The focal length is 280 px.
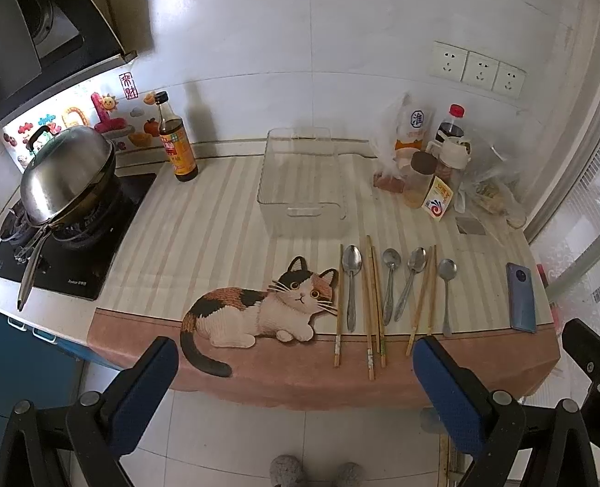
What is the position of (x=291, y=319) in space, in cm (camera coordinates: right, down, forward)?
(-1.3, 12.4, 45.1)

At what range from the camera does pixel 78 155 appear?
450 mm

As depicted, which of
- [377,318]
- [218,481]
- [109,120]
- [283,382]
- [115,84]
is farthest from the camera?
[218,481]

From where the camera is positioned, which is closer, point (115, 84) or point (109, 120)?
point (115, 84)

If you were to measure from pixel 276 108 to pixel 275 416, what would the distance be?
42.12 inches

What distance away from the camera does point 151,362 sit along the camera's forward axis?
0.09 metres

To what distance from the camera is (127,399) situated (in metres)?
0.07

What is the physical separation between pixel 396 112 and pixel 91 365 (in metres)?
1.62

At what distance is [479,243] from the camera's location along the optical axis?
20.86 inches

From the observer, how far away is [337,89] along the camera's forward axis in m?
0.57

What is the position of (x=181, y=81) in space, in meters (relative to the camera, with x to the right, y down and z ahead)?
(-0.281, -0.390, 0.552)

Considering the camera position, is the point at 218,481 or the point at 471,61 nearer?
the point at 471,61

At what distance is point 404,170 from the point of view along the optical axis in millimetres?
571

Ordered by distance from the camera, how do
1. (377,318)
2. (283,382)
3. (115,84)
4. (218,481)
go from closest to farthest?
1. (283,382)
2. (377,318)
3. (115,84)
4. (218,481)

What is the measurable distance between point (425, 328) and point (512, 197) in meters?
0.39

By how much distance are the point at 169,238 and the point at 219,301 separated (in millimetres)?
198

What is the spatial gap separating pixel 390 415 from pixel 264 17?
1.34 metres

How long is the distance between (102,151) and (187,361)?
498 mm

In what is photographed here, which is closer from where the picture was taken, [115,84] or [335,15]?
[335,15]

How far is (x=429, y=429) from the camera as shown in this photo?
0.85 metres

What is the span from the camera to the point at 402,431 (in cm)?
89.7

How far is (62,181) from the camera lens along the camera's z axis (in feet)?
1.39

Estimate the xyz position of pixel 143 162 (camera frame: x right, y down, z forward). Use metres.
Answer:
(-0.469, -0.246, 0.729)
